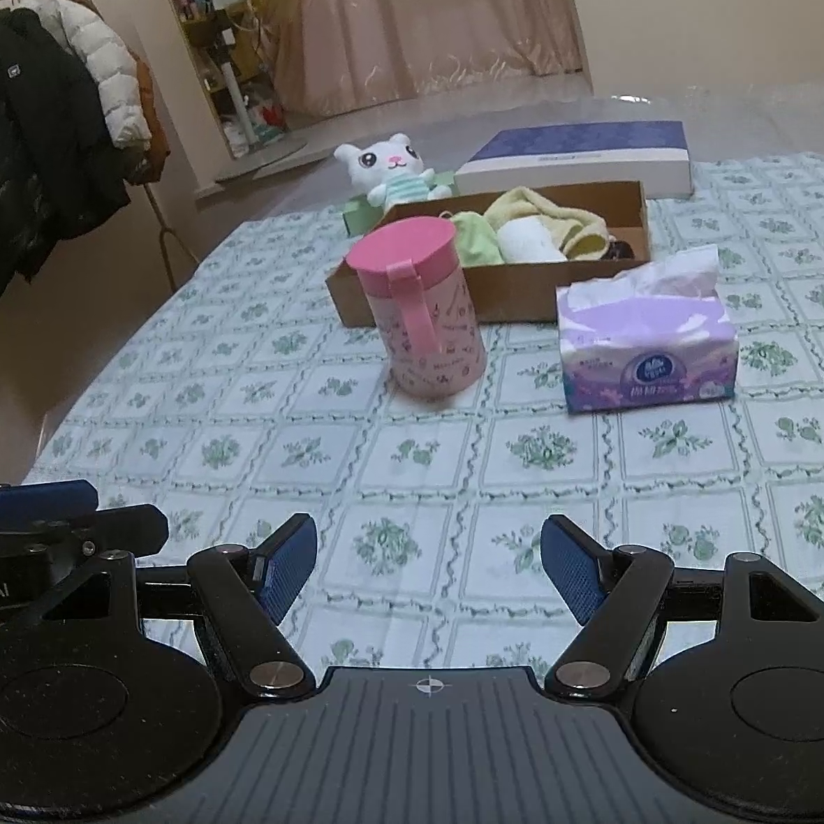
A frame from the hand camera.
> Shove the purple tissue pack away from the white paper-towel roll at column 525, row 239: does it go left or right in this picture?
Right.
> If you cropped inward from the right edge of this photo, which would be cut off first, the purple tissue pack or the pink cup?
The purple tissue pack.
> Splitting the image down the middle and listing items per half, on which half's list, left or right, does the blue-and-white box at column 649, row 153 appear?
Right.
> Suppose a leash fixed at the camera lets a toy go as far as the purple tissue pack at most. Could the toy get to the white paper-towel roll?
No.
